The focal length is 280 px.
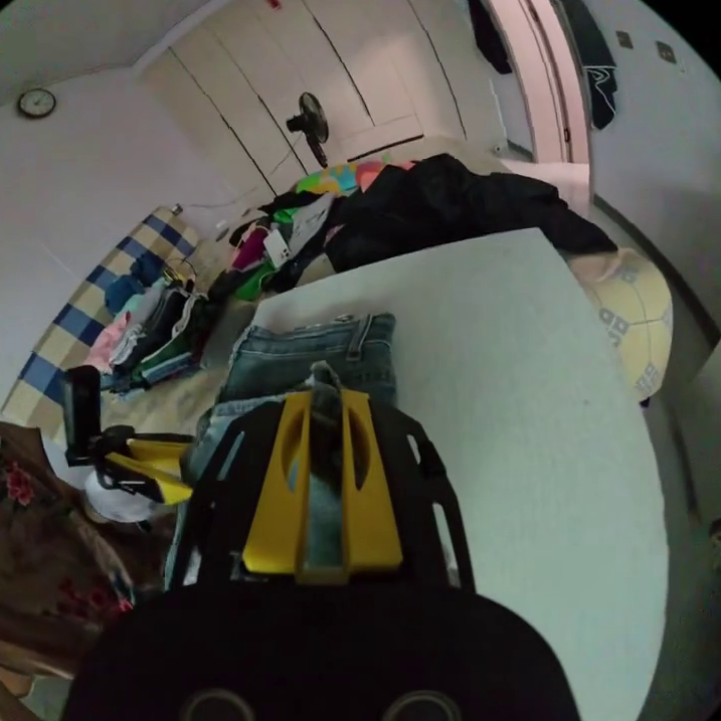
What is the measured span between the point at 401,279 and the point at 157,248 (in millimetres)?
2006

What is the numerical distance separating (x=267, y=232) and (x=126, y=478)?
1.026m

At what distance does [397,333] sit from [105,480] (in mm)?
317

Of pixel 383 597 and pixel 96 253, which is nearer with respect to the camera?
pixel 383 597

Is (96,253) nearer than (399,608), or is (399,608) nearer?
(399,608)

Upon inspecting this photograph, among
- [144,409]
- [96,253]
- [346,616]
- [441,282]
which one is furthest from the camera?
[96,253]

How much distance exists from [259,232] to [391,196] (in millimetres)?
605

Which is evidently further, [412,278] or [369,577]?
[412,278]

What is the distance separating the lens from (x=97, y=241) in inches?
47.94

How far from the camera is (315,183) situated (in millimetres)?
1355

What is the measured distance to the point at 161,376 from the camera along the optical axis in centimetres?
78.4

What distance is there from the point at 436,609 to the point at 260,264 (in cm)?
107.0

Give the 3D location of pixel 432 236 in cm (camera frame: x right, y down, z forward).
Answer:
(15.6, -26.2, 57.3)

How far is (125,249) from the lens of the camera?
4.455 feet

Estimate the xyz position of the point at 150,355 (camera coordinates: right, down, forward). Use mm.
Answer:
(-626, -31, 707)

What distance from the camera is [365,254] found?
23.02 inches

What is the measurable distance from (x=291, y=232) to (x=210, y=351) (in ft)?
1.676

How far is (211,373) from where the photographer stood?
74.4 cm

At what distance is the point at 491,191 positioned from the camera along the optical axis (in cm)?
61.7

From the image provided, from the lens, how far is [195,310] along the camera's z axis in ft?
2.553

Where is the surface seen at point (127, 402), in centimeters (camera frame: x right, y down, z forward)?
(-93.6, 14.6, 89.1)

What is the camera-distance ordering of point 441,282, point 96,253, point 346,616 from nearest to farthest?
point 346,616, point 441,282, point 96,253

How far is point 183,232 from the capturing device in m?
1.794
